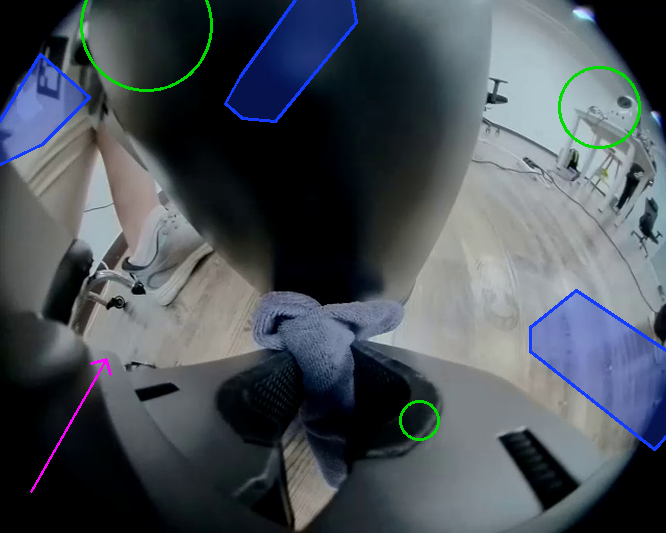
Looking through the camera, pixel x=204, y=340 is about 18.5 centimetres away.
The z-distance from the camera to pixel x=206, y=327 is 19.7 centimetres.
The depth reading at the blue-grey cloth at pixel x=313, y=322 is 8.2 centimetres.
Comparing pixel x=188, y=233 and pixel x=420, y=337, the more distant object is pixel x=188, y=233.
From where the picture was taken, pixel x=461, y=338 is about 13.8 centimetres away.
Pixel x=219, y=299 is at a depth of 22.5 centimetres.
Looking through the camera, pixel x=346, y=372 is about 8.3 centimetres away.
